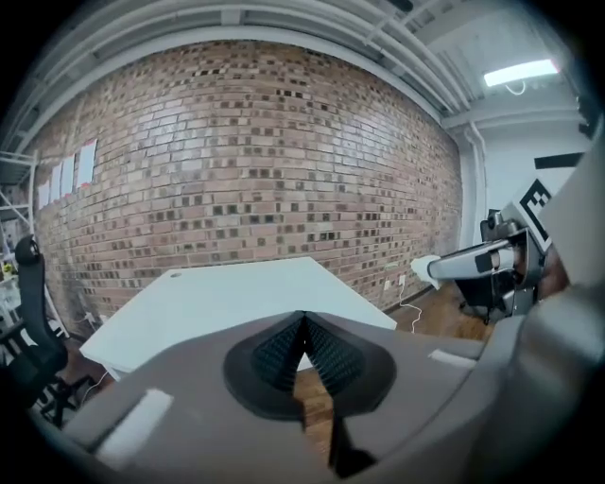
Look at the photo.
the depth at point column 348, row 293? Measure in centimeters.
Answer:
About 42.7 cm.
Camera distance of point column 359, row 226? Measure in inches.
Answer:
About 37.0 in.
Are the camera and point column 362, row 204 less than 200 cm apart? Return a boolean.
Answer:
True
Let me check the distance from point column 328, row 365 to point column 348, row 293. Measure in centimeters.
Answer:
About 39.6 cm.
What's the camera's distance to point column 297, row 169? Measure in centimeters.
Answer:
About 74.8 cm.
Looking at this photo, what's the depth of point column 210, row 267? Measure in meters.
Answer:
About 0.668 m.
